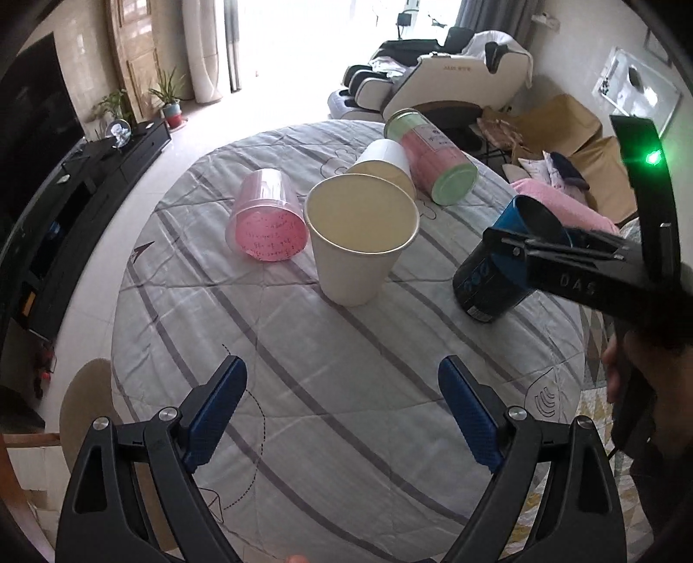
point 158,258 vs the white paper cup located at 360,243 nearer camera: The white paper cup located at 360,243.
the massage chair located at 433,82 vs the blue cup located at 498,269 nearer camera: The blue cup.
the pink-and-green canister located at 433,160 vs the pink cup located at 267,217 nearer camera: The pink cup.
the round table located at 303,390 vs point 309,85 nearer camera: The round table located at 303,390.
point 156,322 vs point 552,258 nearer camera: Point 552,258.
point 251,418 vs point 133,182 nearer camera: Point 251,418.
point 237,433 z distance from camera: 6.4 inches.
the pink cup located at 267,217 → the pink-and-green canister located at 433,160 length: 7.7 inches.
